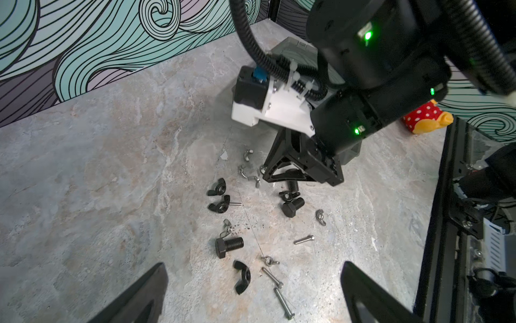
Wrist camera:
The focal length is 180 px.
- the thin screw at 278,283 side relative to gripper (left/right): right
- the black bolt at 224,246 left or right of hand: left
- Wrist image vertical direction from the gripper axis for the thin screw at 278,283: down
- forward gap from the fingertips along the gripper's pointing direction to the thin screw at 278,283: 103mm
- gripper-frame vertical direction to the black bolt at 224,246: down
